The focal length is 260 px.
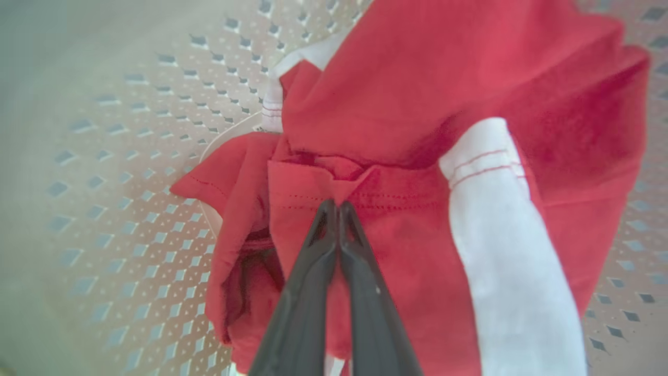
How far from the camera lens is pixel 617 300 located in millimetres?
139

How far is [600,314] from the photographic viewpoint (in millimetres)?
139

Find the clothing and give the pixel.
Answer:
[407,105]

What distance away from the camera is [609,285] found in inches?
5.66
